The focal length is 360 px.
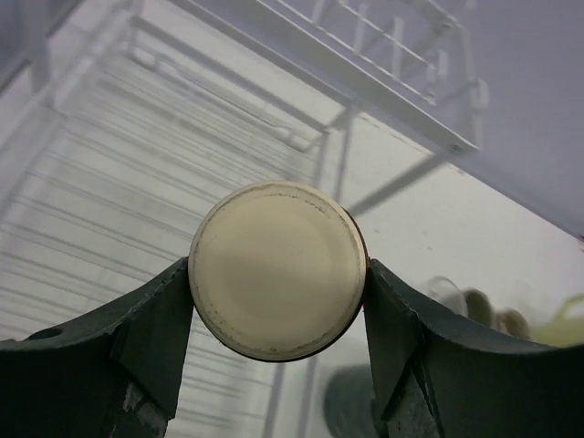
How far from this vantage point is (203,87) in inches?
18.40

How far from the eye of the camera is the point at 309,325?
0.127 meters

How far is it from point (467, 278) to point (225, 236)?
1.789ft

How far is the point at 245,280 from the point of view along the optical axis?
0.129 metres

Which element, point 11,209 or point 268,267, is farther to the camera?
point 11,209

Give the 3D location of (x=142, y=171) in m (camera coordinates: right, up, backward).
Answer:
(-0.168, 0.055, -0.385)

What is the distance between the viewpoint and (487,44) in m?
0.502

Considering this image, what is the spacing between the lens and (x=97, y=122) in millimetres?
381

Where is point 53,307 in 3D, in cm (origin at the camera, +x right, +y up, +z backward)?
(-20.9, -7.4, -30.1)

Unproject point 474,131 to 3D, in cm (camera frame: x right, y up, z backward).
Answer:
(13.0, 6.6, -26.0)

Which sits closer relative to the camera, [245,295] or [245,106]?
[245,295]

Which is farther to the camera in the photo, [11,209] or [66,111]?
[66,111]

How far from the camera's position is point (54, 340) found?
0.069 metres

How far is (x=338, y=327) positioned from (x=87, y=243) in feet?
0.970

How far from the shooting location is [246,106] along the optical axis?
1.612 ft

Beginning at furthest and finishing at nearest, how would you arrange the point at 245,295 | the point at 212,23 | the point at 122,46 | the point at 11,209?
1. the point at 122,46
2. the point at 212,23
3. the point at 11,209
4. the point at 245,295

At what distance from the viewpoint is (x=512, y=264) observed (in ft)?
2.147

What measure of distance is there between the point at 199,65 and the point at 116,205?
231mm

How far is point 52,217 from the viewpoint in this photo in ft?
1.069

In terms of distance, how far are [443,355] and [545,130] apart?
2.304 ft

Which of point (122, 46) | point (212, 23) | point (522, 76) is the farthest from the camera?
point (522, 76)

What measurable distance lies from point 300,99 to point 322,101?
44 millimetres

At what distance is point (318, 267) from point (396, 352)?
0.138 feet
